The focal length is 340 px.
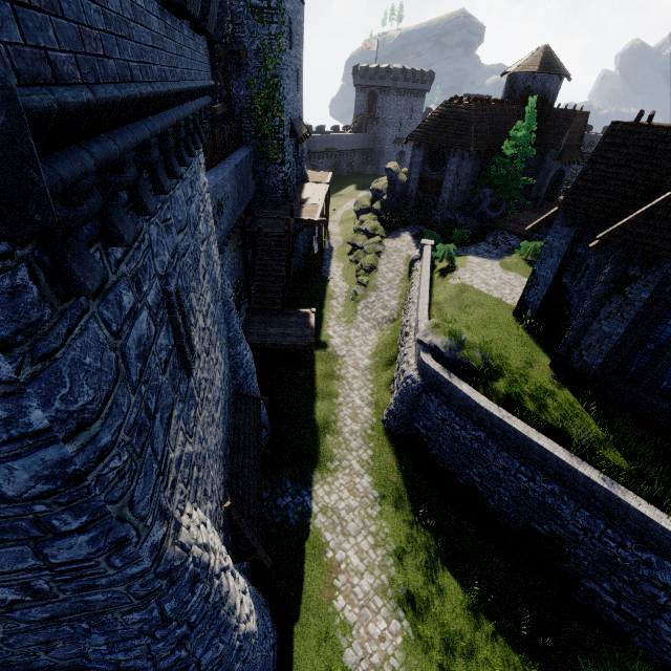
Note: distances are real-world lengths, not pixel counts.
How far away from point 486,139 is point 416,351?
24162 mm

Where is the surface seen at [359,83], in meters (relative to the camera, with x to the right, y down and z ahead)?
(4.52, -48.33, 64.31)

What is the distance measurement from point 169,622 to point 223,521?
4072mm

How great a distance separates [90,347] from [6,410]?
2.51ft

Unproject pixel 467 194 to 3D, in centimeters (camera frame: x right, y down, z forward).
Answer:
(1259, -1349, 3209)

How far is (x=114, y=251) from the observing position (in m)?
3.54

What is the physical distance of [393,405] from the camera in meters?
16.7

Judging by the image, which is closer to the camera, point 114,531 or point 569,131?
point 114,531

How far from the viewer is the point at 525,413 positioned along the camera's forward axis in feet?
43.5

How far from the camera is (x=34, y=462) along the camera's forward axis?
103 inches

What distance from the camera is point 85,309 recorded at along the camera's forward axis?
2.89m

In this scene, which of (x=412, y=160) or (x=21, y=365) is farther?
(x=412, y=160)

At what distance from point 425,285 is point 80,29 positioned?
794 inches

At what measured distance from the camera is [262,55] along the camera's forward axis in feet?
72.6

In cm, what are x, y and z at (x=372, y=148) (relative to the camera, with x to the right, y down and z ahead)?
(747, -3755, 6731)

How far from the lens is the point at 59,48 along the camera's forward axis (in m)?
1.89

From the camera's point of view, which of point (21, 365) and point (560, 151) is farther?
point (560, 151)

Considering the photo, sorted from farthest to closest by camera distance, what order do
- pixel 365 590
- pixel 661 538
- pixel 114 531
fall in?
pixel 365 590
pixel 661 538
pixel 114 531

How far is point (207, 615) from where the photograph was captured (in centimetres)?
589

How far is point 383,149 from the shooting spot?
66.1 metres

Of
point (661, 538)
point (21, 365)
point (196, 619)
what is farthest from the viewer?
point (661, 538)

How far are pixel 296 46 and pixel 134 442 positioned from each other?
107ft

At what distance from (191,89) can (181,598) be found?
26.5ft
